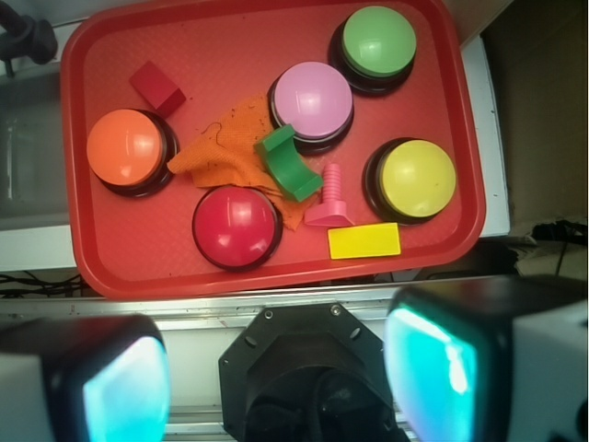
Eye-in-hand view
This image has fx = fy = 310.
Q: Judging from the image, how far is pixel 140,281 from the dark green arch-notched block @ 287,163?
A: 0.183m
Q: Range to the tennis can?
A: not visible
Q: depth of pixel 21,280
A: 0.303m
